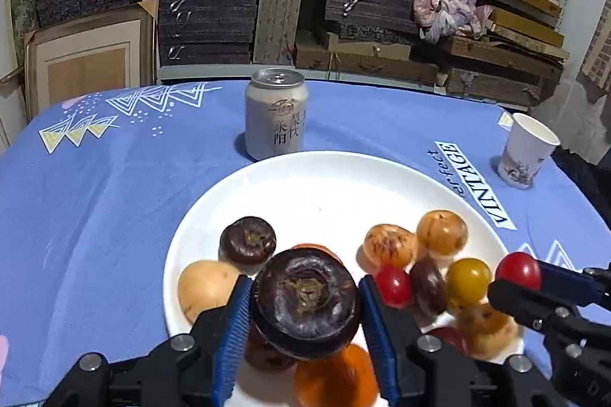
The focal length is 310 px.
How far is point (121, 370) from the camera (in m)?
0.066
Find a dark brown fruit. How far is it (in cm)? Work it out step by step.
Pixel: (247, 242)
Edge pixels: (220, 240), (276, 240)
Size in the image = 276 - 220 = 56 px
True size ≈ 3.9 cm
Depth = focal length · true size / size in the image = 310 · 3.9 / 56 = 21.6 cm
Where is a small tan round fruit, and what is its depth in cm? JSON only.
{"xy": [205, 281], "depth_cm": 17.0}
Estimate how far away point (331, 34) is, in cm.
111.3
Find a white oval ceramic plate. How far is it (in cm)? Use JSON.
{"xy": [327, 198], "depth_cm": 28.6}
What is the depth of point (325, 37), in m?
1.152
